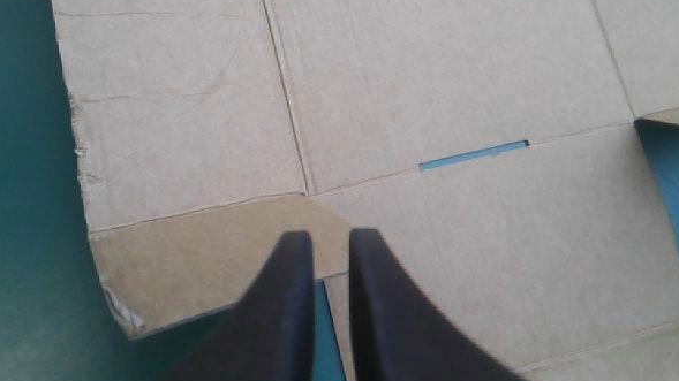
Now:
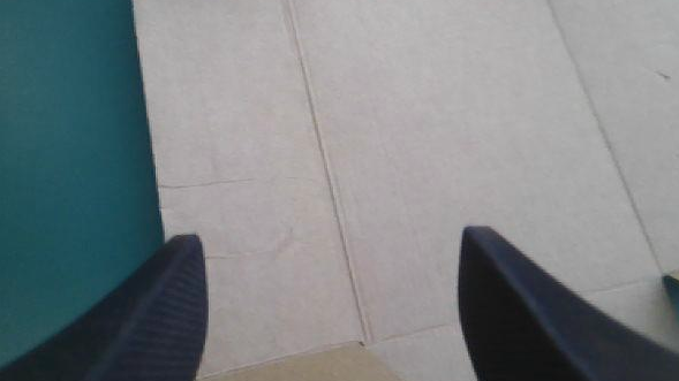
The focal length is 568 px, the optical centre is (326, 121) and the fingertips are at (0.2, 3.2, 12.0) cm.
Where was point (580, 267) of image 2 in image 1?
[547, 111]
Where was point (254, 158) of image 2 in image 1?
out of view
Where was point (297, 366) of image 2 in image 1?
[227, 214]
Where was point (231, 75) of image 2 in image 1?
out of view
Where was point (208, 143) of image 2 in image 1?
out of view
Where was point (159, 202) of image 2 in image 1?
[56, 31]
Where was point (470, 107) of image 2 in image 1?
out of view
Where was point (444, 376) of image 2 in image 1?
[393, 226]
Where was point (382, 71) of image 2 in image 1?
out of view
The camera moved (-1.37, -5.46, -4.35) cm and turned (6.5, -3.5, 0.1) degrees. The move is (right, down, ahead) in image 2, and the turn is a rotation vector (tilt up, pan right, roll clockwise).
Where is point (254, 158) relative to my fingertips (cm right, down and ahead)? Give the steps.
Match in image 1: out of view, so can't triangulate
Estimated depth ≈ 33.6 cm
Right of the camera = (x − centre x) × depth ÷ focal length = (254 − 326) × 33.6 ÷ 568 = -4.3 cm
Down from the camera = (y − centre y) × depth ÷ focal length = (158 − 121) × 33.6 ÷ 568 = 2.2 cm
Offset = (right, down, depth) − fingertips = (-4.3, 2.2, 33.6) − (0.2, 3.2, 12.0) = (-4.5, -1.0, 21.6) cm
Is that point where the fingertips would close? no
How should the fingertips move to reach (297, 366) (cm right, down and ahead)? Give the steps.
Match in image 1: (227, 214)
Lens distortion: small
Corrected for the turn = (227, 214) rotated by (-6.5, 3.5, -0.1) degrees = (261, 281)
Disparity in y = 281 − 366 = -85 px
Pixels from centre = 281 − 121 = 160 px
Depth = (focal length × move down − pixels from centre × move ahead) ÷ disparity = (568 × (-5.46) − 160 × (-4.35)) ÷ (-85) = (-3101.28 − (-696)) ÷ (-85) = -2405.28 ÷ (-85) = 28.3 cm
Right of the camera = (x − centre x) × depth ÷ focal length = (297 − 326) × 28.3 ÷ 568 = -1.4 cm
Down from the camera = (y − centre y) × depth ÷ focal length = (366 − 121) × 28.3 ÷ 568 = 12.2 cm
Offset = (right, down, depth) − fingertips = (-1.4, 12.2, 28.3) − (0.2, 3.2, 12.0) = (-1.6, 9.0, 16.3) cm
Is that point where the fingertips would close? no
